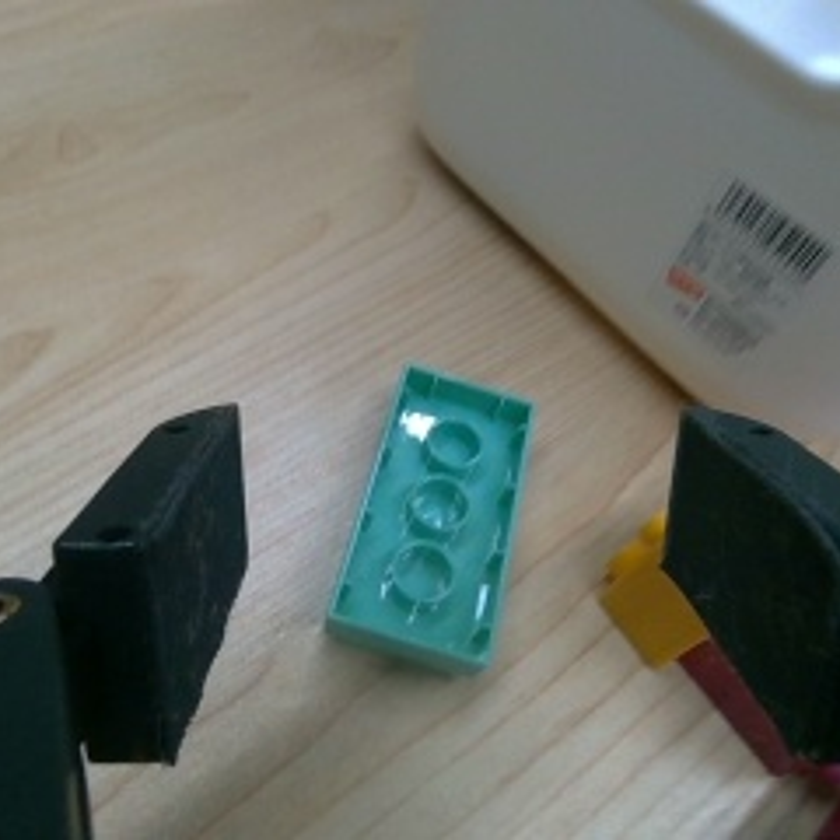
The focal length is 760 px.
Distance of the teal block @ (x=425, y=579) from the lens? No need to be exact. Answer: 6 inches.
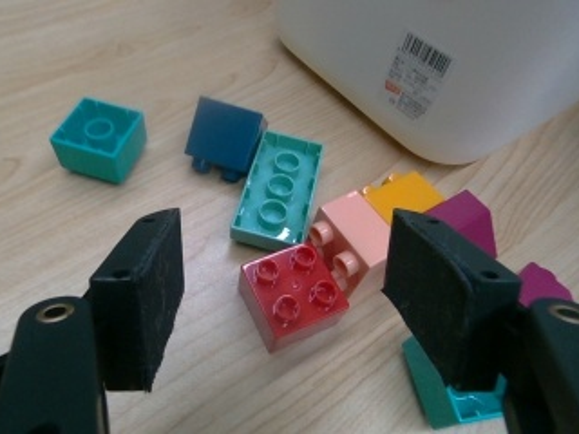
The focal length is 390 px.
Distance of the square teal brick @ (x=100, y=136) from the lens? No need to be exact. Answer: 7 inches.
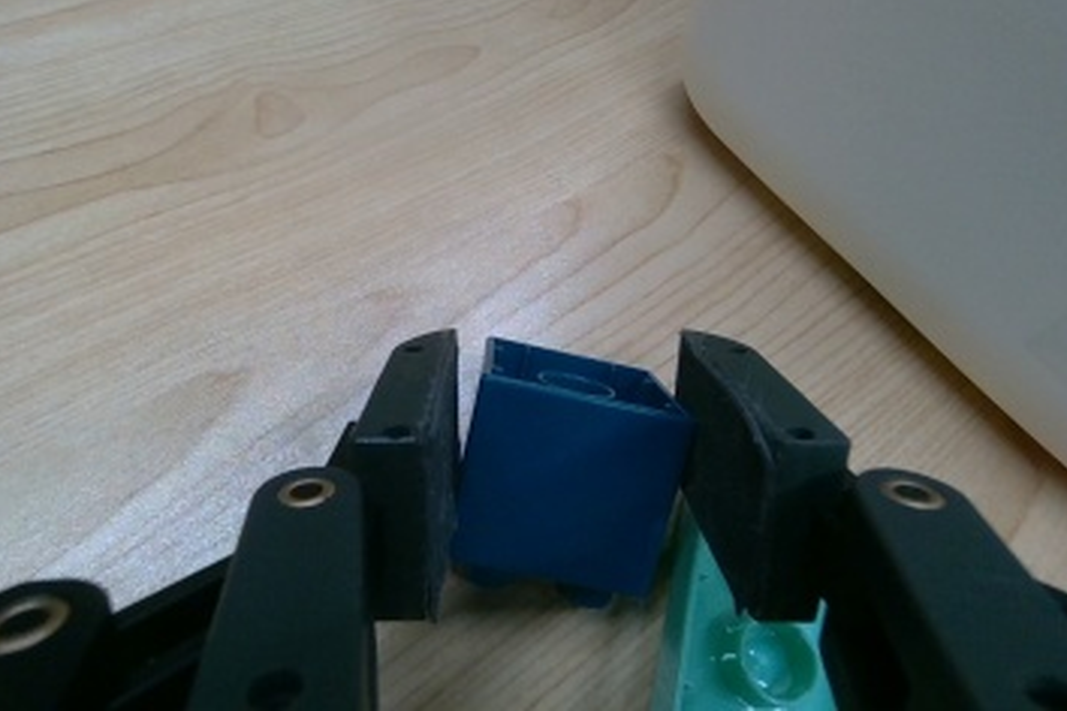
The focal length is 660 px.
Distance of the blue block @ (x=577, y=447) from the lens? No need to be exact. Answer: 3 inches.
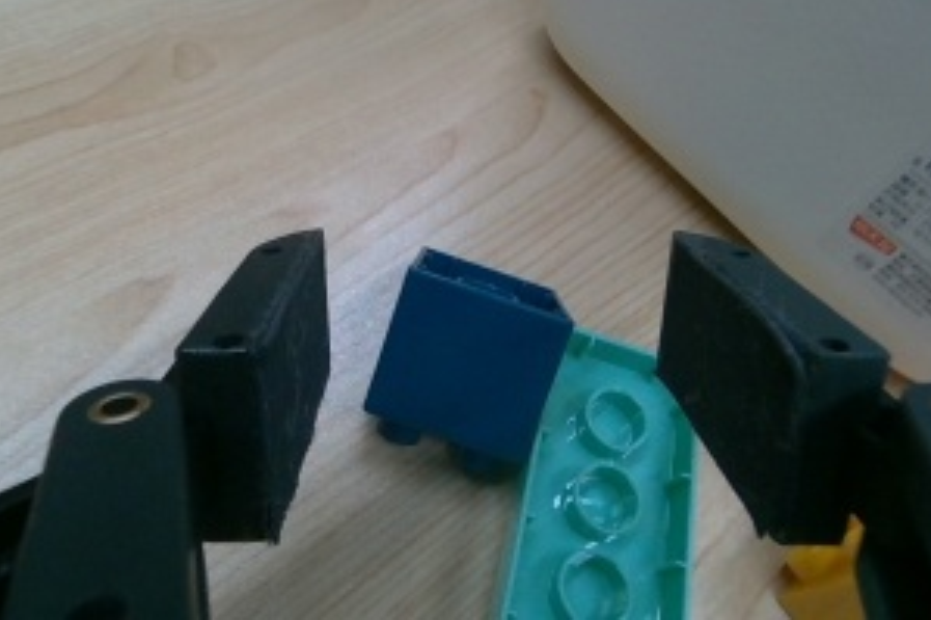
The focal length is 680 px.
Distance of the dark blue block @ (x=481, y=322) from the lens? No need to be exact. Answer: 5 inches.
